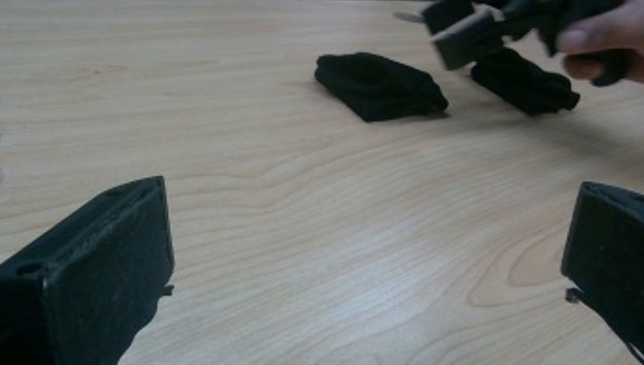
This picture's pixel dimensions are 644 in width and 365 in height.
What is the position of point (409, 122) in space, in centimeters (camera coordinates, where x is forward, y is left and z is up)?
(31.2, -6.7, 4.6)

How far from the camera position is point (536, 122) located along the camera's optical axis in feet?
1.14

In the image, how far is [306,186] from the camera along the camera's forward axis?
23.0 cm

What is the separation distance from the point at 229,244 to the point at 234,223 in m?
0.01

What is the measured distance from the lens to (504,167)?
0.28m

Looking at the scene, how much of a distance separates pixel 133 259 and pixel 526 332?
164mm

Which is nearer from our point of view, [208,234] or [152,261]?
[152,261]

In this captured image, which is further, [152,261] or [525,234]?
[525,234]

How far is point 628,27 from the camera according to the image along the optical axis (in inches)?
9.46

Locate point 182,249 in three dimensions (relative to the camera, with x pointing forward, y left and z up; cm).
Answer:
(18.1, 6.2, -3.0)

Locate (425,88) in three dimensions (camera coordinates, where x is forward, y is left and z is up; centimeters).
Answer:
(31.6, -8.1, 7.3)

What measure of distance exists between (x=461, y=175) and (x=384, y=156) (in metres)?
0.05

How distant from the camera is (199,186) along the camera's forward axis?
21.7cm

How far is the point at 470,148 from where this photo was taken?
0.964 feet

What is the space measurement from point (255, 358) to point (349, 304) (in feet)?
0.15

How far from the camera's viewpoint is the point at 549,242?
0.728ft

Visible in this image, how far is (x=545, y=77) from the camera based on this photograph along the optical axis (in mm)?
377

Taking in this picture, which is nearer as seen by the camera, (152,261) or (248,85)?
(152,261)

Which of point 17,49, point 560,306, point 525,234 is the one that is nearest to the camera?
point 560,306

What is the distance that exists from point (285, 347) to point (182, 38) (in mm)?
324

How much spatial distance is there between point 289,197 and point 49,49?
0.25 m

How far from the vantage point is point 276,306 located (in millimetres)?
165

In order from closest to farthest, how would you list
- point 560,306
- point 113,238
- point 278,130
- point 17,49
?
point 113,238, point 560,306, point 278,130, point 17,49
